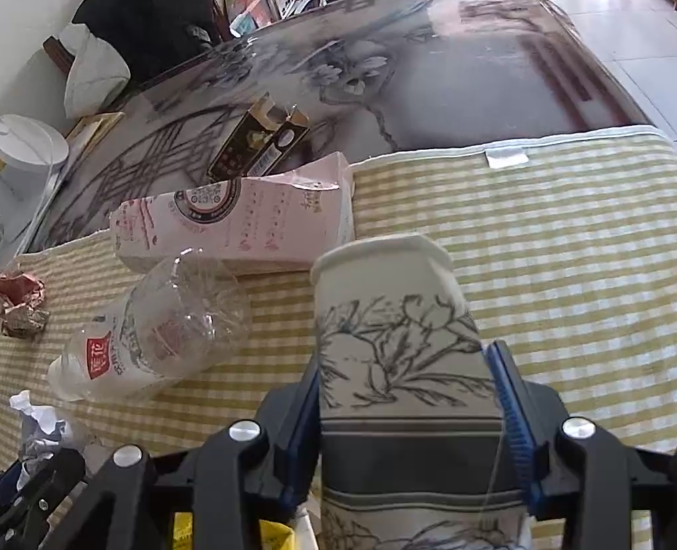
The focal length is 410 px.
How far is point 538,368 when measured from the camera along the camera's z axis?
0.159 meters

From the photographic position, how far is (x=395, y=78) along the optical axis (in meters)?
0.331

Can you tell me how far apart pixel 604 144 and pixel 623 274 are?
0.097 meters

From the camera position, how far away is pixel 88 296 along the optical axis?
0.324m

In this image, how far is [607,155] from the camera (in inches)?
7.94

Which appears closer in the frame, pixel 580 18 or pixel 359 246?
pixel 359 246

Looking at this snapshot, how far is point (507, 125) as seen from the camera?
248mm

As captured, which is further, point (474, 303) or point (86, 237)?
point (86, 237)

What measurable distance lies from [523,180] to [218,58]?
0.537 metres

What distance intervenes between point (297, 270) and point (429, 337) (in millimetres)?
156

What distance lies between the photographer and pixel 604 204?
18.6cm

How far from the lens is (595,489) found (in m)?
0.053

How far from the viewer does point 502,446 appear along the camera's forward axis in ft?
0.245

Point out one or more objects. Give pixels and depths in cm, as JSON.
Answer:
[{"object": "white paper cup", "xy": [395, 324], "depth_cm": 9.1}]

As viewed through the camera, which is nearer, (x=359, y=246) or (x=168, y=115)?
(x=359, y=246)

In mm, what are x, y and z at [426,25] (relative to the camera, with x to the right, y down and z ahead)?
(86, -272, 381)

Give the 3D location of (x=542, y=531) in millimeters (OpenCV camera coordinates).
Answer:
(73, 102, 122)

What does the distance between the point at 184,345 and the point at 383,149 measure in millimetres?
187
